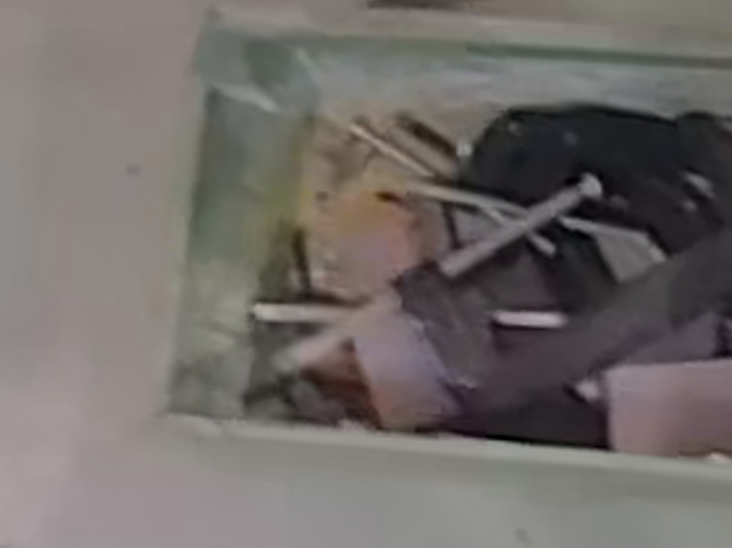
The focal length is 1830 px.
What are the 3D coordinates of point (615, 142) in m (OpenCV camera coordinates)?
(0.196, -0.103, 1.427)

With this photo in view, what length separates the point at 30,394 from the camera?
150.9 centimetres

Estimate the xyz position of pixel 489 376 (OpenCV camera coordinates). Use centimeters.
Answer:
(9.5, 7.8, 140.1)

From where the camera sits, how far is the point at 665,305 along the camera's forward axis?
1.395 meters

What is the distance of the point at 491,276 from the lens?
1.403 meters

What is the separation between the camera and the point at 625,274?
1412 millimetres

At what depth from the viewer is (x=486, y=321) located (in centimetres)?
139.8

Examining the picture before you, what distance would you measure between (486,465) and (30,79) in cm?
50.0

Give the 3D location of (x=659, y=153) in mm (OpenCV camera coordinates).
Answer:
(230, -94, 1418)

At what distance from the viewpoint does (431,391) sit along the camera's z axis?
139.9cm

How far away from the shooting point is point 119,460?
1.492 metres

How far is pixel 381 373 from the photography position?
139.3 cm

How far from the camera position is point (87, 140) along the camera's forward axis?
5.011 feet

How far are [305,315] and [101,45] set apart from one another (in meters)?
0.287
